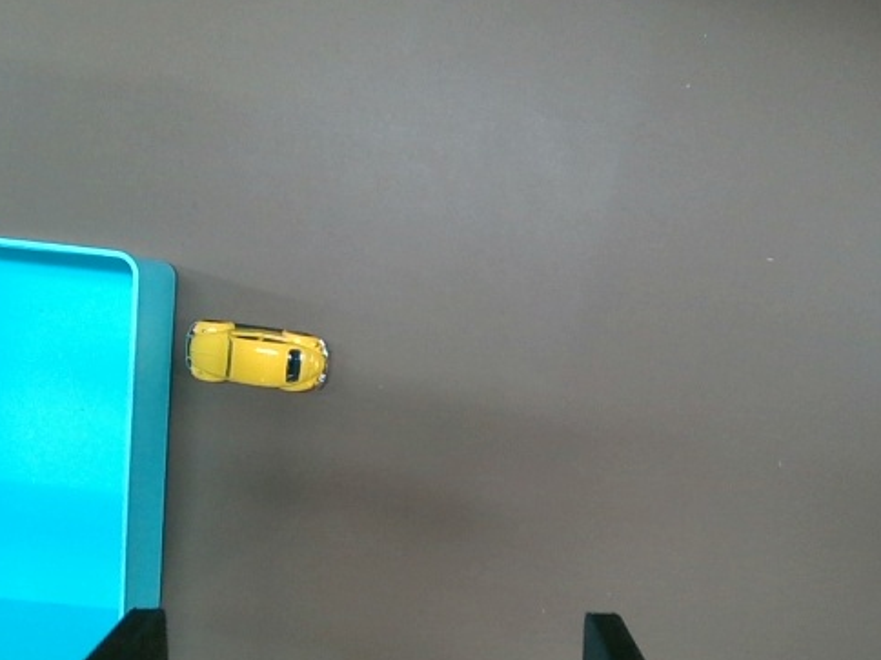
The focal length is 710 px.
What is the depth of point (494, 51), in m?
0.536
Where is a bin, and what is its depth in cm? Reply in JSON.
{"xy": [151, 446], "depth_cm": 53.4}
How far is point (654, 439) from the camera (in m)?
0.585
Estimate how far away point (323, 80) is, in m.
0.539
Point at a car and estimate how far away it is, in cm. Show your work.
Pixel: (257, 357)
Edges: (186, 348), (327, 364)
Size in the image = √((327 − 186)² + (364 − 348)²) = 142 px
True size ≈ 11.1 cm
Depth = focal length × true size ÷ size in the image = 710 × 11.1 ÷ 142 = 55.5 cm
